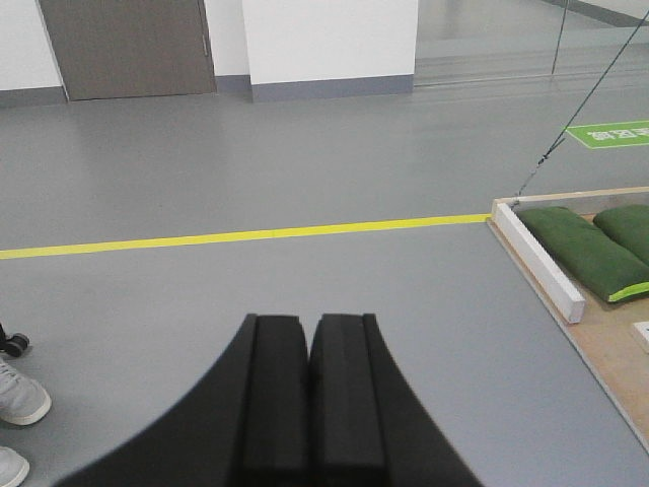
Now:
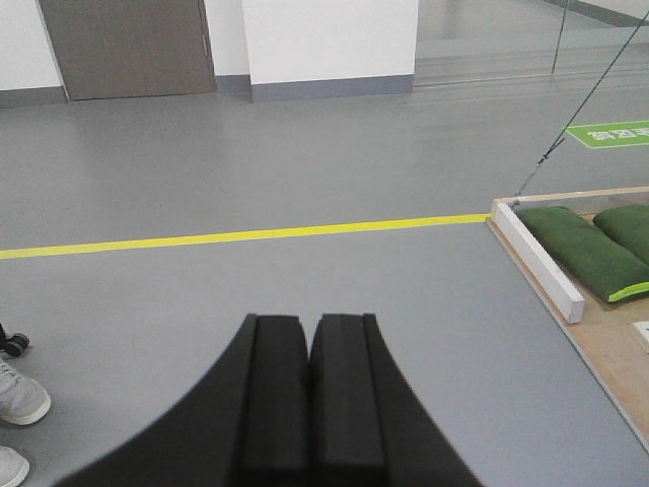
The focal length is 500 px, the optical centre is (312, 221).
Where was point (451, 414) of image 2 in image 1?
[451, 414]
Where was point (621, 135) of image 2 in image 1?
[621, 135]
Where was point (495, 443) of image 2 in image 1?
[495, 443]
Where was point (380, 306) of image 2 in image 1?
[381, 306]
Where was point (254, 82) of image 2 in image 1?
[254, 82]
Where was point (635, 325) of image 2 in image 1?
[635, 325]
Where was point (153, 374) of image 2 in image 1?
[154, 374]
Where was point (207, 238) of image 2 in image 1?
[207, 239]
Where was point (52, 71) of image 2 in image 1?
[52, 71]
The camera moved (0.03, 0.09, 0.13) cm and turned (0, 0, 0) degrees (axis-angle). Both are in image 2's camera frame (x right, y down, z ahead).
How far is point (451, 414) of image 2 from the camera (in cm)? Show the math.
Same point in image 1: (451, 414)
Lens distortion: small
Without the rotation = (451, 414) rotated by (0, 0, 0) degrees = (451, 414)
Disparity in x = 451 − 451 = 0 px, too small to triangulate
Depth by eye ≈ 111.5 cm
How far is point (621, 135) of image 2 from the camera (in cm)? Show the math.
Same point in image 1: (621, 135)
Lens distortion: small
Without the rotation = (621, 135) rotated by (0, 0, 0) degrees = (621, 135)
Disparity in x = 621 − 621 = 0 px, too small to triangulate
Depth by eye ≈ 232.3 cm
